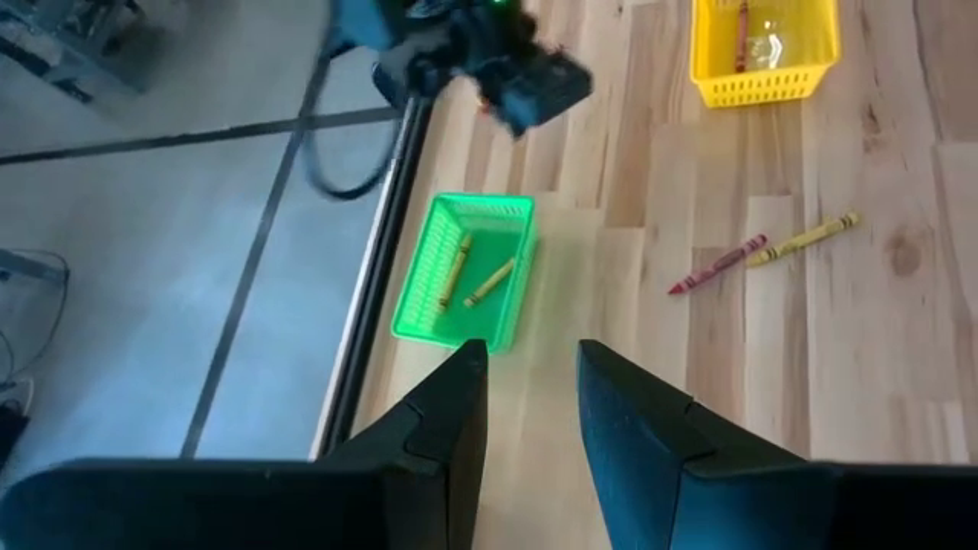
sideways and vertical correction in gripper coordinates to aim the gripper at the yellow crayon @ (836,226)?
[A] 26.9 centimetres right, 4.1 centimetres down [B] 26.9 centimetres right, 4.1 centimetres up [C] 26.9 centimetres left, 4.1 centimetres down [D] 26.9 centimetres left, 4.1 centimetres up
A

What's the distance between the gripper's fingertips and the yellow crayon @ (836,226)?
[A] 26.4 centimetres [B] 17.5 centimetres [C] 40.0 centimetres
C

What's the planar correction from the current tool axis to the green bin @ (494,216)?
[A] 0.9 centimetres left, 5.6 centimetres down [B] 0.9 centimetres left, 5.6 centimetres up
A

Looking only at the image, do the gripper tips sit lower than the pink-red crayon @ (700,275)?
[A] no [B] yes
B

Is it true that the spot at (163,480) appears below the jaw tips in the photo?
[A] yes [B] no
A

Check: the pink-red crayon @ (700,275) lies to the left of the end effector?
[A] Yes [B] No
B

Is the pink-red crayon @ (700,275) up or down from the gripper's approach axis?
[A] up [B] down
B

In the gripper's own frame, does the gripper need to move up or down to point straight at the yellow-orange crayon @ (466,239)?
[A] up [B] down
B

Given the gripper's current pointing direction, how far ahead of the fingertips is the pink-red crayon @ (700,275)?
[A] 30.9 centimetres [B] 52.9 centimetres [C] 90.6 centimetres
A

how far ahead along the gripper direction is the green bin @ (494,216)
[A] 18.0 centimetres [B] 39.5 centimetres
B

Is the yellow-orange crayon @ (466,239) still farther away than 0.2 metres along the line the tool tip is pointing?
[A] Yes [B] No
A

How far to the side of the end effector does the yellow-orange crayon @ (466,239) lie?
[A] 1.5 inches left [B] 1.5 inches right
A

